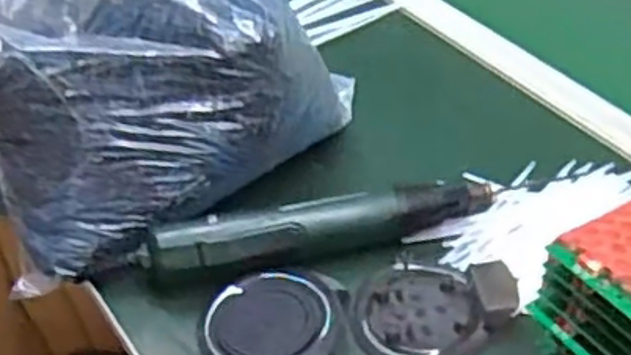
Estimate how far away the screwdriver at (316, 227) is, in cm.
59.3
